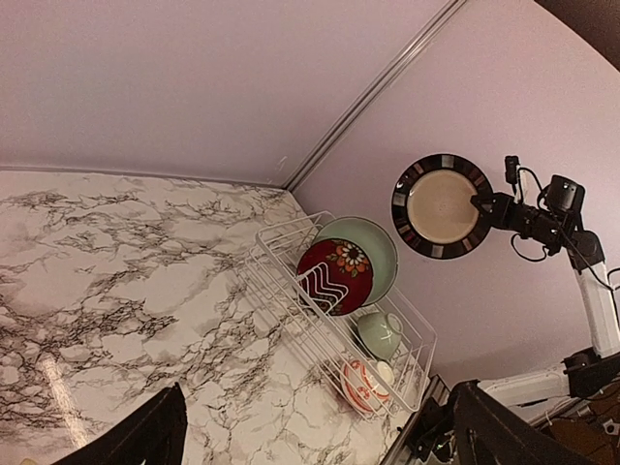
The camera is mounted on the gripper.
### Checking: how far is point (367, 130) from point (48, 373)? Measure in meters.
approx. 0.915 m

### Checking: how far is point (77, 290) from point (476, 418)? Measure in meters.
approx. 0.460 m

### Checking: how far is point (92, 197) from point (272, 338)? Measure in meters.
approx. 0.401 m

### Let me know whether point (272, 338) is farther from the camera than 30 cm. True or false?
true

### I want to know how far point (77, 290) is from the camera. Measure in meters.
approx. 0.354 m

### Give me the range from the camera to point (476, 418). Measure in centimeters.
approx. 7.7 cm

